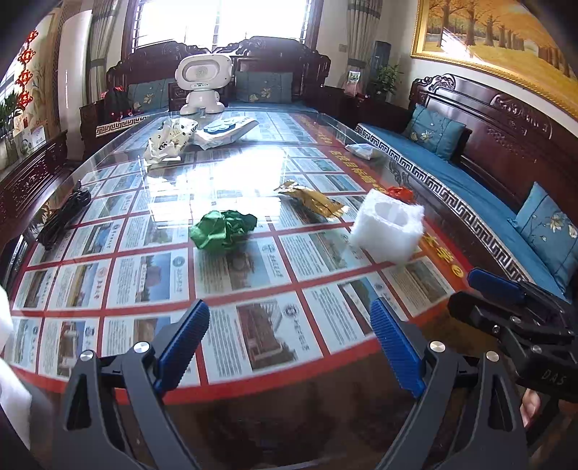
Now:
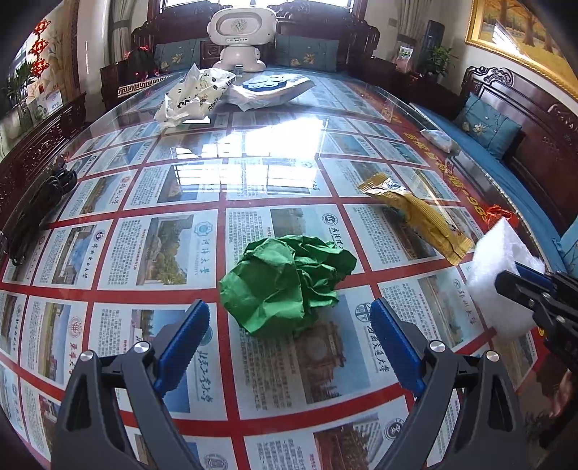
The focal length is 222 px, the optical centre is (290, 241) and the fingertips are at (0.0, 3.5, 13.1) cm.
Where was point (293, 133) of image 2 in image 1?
[238, 163]
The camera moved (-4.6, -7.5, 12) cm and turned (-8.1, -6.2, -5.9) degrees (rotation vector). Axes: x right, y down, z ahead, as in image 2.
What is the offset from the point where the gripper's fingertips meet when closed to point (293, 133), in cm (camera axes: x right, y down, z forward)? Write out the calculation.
In image 1: (238, 163)
Lens distortion: too large to triangulate
Depth: about 28.5 cm
Right of the camera: about 0.4 cm
Down from the camera: about -15.1 cm
From the fingertips = (right, down, depth) - fingertips = (0.4, -15.1, 28.5) - (0.0, 3.5, 13.1) = (0.4, -18.6, 15.4) cm
If I closed now, would that point be between the fingertips? no
